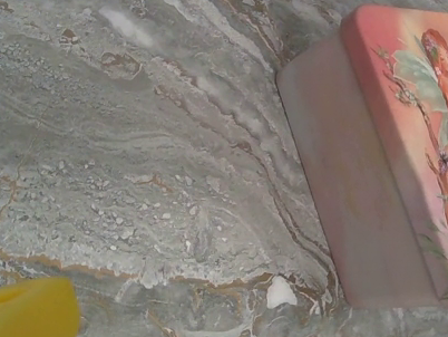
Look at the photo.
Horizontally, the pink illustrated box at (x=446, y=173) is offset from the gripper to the right.
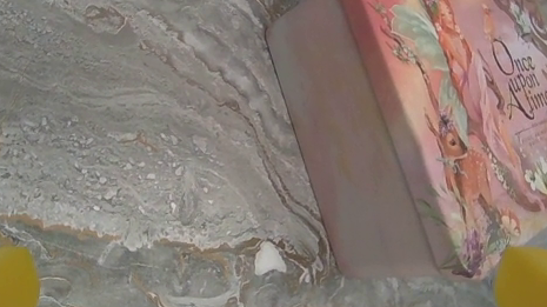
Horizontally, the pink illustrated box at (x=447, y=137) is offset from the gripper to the right.
